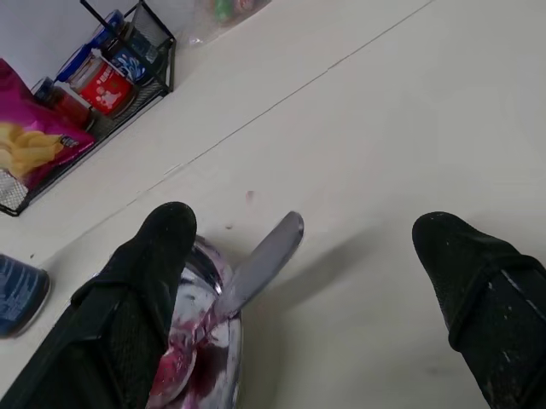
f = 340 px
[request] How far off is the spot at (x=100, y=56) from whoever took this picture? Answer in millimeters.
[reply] It's roughly 423 millimeters from the lens.
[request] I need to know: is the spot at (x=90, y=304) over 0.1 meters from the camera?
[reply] No.
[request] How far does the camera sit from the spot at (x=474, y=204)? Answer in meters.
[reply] Estimated at 0.117 meters.
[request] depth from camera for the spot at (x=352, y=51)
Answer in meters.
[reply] 0.225 meters or so.
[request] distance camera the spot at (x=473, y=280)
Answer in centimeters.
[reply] It's roughly 7.2 centimeters from the lens.
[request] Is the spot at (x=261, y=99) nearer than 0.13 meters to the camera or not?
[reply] No.
